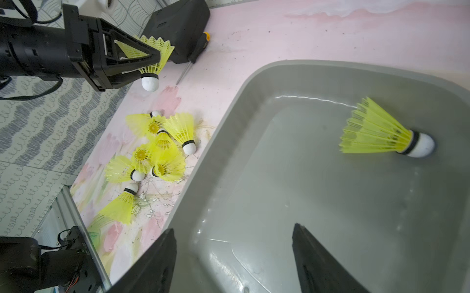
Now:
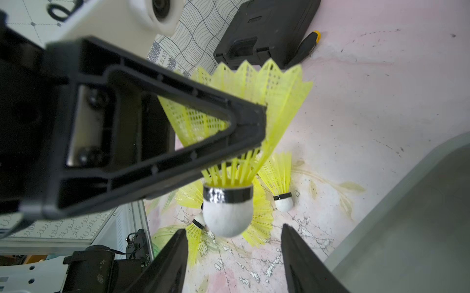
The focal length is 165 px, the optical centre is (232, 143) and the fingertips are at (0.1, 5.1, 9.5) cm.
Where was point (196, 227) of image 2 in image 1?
[127, 193]
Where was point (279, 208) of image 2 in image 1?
[187, 153]
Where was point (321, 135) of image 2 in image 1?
[212, 100]
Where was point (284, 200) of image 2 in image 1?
[188, 145]
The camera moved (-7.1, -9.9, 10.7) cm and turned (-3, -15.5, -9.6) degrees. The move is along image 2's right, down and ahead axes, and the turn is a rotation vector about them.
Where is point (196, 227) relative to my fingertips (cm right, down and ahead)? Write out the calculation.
In image 1: (127, 193)
Lens distortion: small
Without the rotation = (127, 193) rotated by (3, 15.5, 9.6) degrees = (177, 166)
Parallax in y = 166 - 227 = -61 px
Pixels from centre = 166 - 143 = 23 px
Depth = (focal length × move down - pixels from centre × move ahead) / parallax = (165 × (-9.9) - 23 × 10.7) / (-61) = (-1633.5 - 246.1) / (-61) = -1879.6 / (-61) = 30.8 cm
Right of the camera ≈ -6.8 cm
Down from the camera ≈ 14.8 cm
From the fingertips = (right, down, depth) - fingertips = (-6.8, 14.8, 30.8) - (0.1, 5.1, 9.5) = (-6.9, 9.7, 21.3) cm
Would closing now pinch that exact spot? no
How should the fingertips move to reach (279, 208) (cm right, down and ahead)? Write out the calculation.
In image 1: (187, 153)
Lens distortion: small
Without the rotation = (187, 153) rotated by (3, 15.5, 9.6) degrees = (232, 140)
Parallax in y = 140 - 208 = -68 px
Pixels from centre = 140 - 143 = -3 px
Depth = (focal length × move down - pixels from centre × move ahead) / parallax = (165 × (-9.9) - (-3) × 10.7) / (-68) = (-1633.5 - (-32.1)) / (-68) = -1601.4 / (-68) = 23.6 cm
Right of the camera ≈ 6.7 cm
Down from the camera ≈ 8.8 cm
From the fingertips = (right, down, depth) - fingertips = (6.7, 8.8, 23.6) - (0.1, 5.1, 9.5) = (6.6, 3.7, 14.1) cm
Would closing now pinch that exact spot? no
